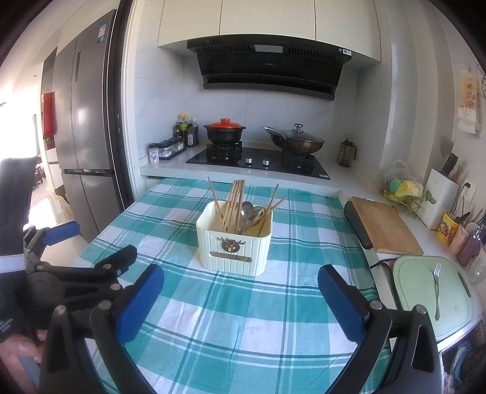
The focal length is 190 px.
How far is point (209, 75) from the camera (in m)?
0.979
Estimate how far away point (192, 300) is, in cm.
36.2
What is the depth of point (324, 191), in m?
0.792
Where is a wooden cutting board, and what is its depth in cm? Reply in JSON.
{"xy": [390, 235], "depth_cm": 44.2}
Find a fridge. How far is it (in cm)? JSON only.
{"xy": [85, 149], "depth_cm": 85.4}
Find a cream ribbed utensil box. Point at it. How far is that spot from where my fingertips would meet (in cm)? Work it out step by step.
Where the fingertips would meet: pixel (241, 261), depth ≈ 12.9 cm
Cream ribbed utensil box: pixel (233, 253), depth ≈ 40.0 cm
Forward = object depth - fingertip depth = 40.0 - 12.9 = 27.1 cm
Right of the fingertips ≈ -1.5 cm
Down from the fingertips ≈ 5.9 cm
Total distance = √(forward² + right² + down²) = √(27.1² + (-1.5)² + 5.9²) = 27.8 cm
